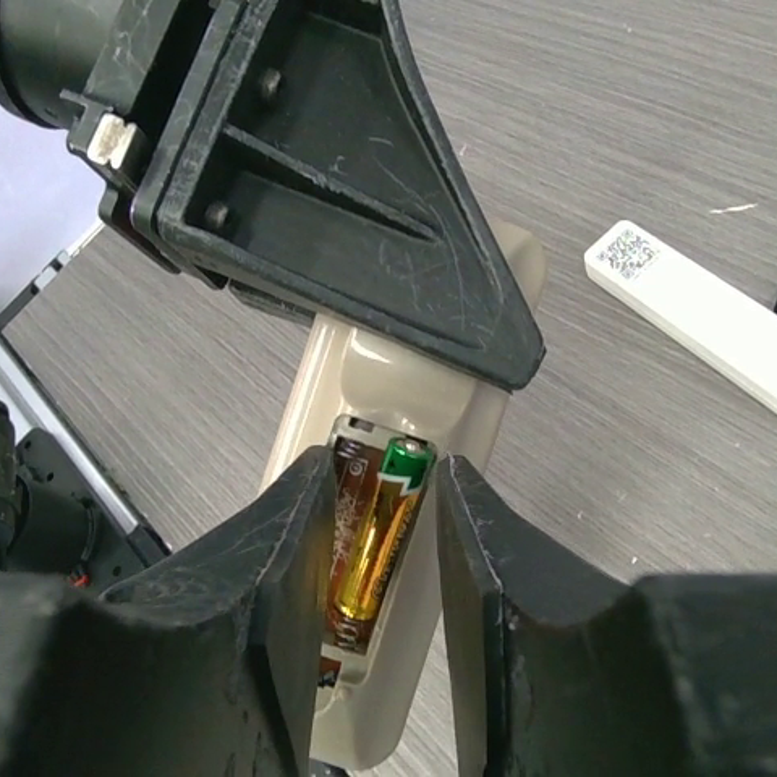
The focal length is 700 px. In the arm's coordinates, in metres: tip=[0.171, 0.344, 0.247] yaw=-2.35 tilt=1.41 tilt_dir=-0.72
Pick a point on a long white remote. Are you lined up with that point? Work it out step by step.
Long white remote: pixel (753, 347)
Where the gripper would land if lowered vertically: (390, 477)
Offset right in the image ≈ 0.115 m
Offset up in the image ≈ 0.132 m
Image right, in the arm's axes = (cos(yaw), sin(yaw)) = (cos(-2.35), sin(-2.35)) = (-0.703, -0.711)
Image up, in the arm's axes = (-sin(yaw), cos(yaw)) = (0.711, -0.703)
Move = offset right × image right + offset up × image up = 0.115 × (-0.703, -0.711) + 0.132 × (0.711, -0.703) = (0.013, -0.175) m
Goal = tip + move = (0.171, 0.344) + (0.013, -0.175) = (0.184, 0.169) m
Distance to move = √(0.013² + (-0.175)²) = 0.175 m
Lined up (within 0.02 m)? 0.175 ≥ 0.02, so no
